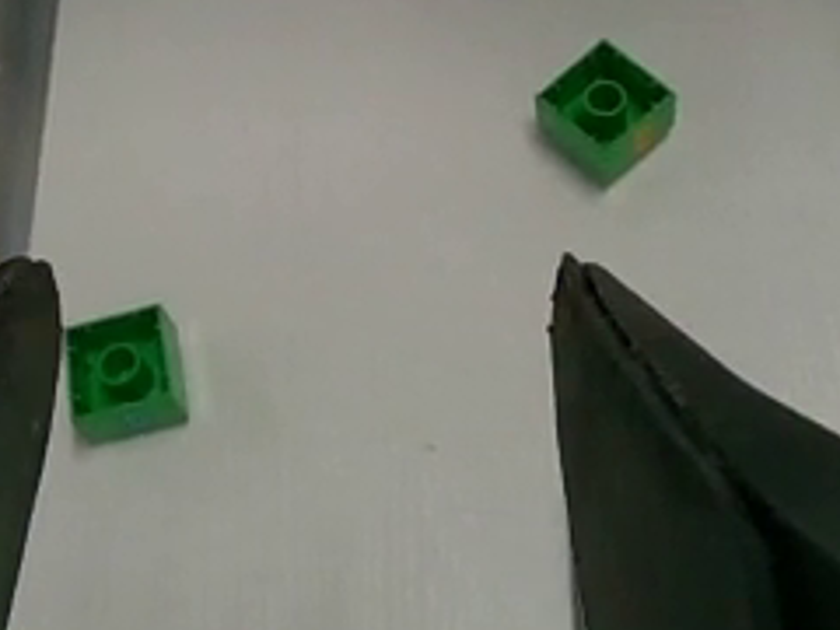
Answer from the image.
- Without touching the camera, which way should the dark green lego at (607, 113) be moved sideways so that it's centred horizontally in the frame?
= left
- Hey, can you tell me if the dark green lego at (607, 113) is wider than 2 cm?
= Yes.
